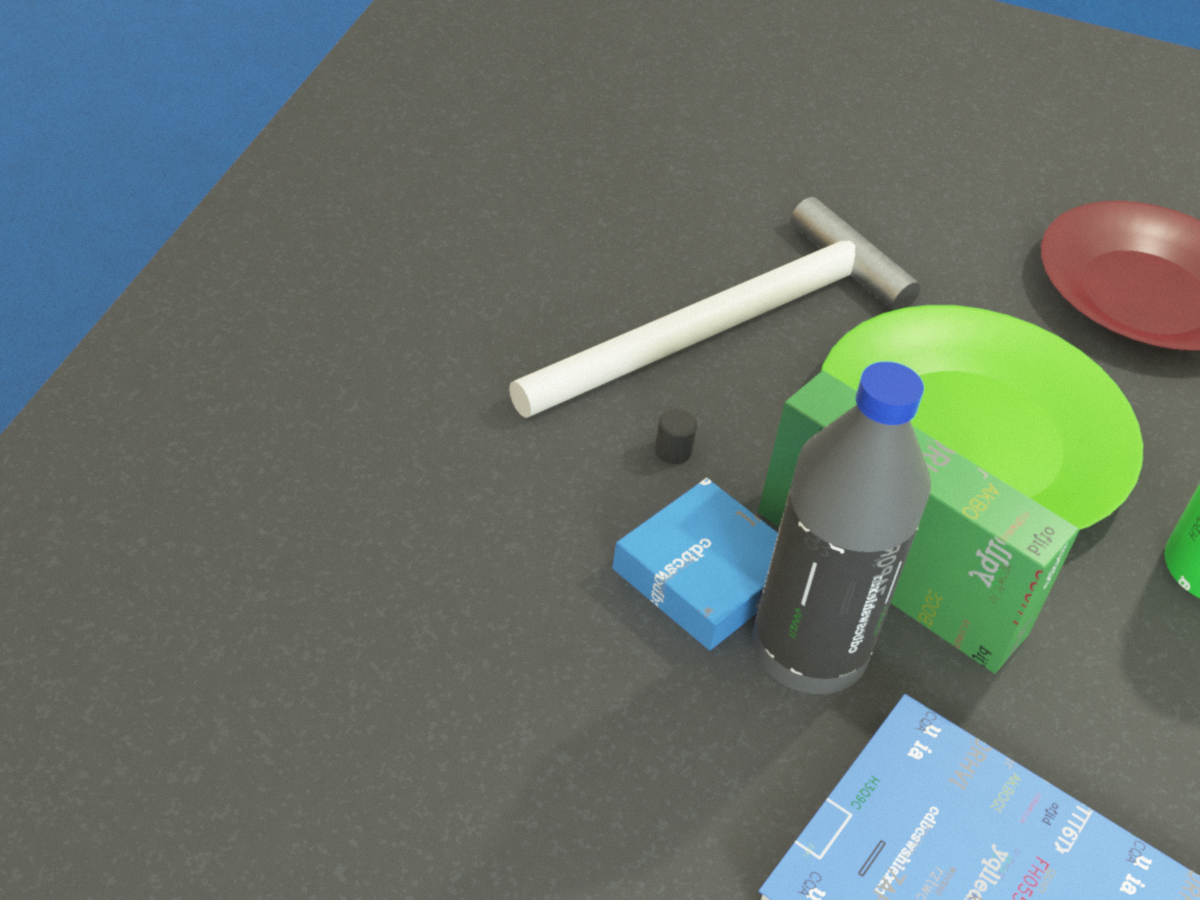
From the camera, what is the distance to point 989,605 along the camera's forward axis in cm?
84.3

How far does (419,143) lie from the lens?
116.9 centimetres

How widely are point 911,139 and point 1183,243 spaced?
226 mm

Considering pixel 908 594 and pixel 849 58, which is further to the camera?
pixel 849 58

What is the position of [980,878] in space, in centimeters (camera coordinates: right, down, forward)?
(18.8, 21.2, 75.4)

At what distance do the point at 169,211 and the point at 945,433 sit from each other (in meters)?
1.373

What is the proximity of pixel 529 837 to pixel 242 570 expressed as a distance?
0.770 feet

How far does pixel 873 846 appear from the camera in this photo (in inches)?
29.96

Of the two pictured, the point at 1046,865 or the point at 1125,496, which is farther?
the point at 1125,496

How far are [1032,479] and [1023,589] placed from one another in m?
0.172

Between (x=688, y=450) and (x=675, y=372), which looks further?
(x=675, y=372)

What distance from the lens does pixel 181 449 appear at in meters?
0.935

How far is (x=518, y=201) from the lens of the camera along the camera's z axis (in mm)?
1130

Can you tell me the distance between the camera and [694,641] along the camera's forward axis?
868mm

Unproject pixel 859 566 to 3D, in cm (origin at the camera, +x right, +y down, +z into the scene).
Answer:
(13.1, 5.9, 76.8)

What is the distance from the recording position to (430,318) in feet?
3.394

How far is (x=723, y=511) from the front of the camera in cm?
90.3

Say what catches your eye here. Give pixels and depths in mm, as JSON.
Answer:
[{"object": "hammer", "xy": [727, 309], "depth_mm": 1032}, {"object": "plate", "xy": [1009, 403], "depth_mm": 1020}]
